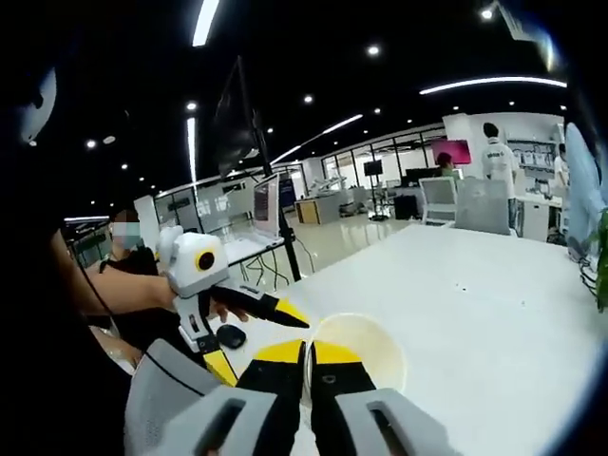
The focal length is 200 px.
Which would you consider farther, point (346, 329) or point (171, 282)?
point (171, 282)

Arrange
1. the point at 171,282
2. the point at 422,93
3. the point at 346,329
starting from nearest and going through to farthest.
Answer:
the point at 346,329
the point at 171,282
the point at 422,93

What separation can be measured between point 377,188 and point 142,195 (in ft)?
23.015

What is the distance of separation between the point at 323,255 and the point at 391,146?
397.6cm

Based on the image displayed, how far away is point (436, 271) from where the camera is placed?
1.828ft

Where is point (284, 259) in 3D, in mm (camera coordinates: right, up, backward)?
(-349, -229, -3295)

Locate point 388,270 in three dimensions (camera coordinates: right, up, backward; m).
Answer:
(0.288, -0.085, -0.657)

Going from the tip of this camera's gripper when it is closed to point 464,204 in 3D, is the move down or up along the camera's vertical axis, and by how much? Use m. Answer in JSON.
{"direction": "up", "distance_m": 0.364}

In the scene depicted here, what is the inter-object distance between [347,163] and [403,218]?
2.387m

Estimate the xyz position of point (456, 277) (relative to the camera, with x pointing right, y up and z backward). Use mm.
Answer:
(466, -98, -486)

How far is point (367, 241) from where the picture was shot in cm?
328.6

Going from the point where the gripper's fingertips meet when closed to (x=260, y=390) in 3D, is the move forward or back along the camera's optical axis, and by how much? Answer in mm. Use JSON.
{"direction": "back", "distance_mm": 72}

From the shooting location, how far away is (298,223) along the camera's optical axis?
19.389 feet

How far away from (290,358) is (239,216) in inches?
221.56

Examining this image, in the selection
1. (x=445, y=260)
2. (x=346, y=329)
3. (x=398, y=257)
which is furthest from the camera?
(x=398, y=257)

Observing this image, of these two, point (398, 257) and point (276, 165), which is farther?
point (276, 165)

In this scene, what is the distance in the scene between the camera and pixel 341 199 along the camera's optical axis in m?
5.302

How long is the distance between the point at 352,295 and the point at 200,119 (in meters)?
3.466

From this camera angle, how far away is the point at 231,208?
5286 mm

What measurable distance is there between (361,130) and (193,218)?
5478 millimetres

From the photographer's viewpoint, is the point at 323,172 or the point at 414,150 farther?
the point at 323,172

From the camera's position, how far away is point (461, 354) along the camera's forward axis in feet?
0.817

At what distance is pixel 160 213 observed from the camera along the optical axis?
4.716 m

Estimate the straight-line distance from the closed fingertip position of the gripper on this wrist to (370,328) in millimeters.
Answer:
34

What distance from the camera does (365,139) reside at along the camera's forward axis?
500.6 centimetres

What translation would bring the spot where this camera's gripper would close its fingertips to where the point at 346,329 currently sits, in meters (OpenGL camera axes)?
(0.017, -0.002, 0.000)

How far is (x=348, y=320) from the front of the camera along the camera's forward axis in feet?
0.415
